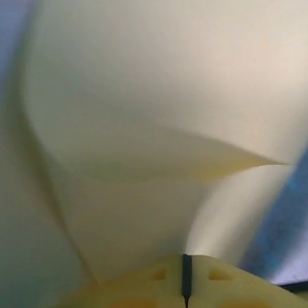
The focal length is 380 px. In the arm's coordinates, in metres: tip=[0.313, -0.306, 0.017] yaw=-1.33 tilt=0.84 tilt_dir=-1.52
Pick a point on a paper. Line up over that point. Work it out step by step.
Paper: pixel (210, 53)
Where the gripper would land: (171, 263)
Offset right in the image ≈ 0.011 m
Offset up in the image ≈ 0.054 m
Image right, in the arm's axes = (cos(yaw), sin(yaw)) = (cos(-1.33), sin(-1.33)) = (0.238, -0.971)
Image up, in the arm's axes = (-sin(yaw), cos(yaw)) = (0.971, 0.238)
Move = offset right * image right + offset up * image up = 0.011 * (0.238, -0.971) + 0.054 * (0.971, 0.238) = (0.055, 0.002) m
Goal = tip + move = (0.313, -0.306) + (0.055, 0.002) = (0.368, -0.304) m
Distance to move = sqrt(0.055^2 + 0.002^2) = 0.055 m
Lined up before the move (within 0.02 m)? 0.055 >= 0.02, so no
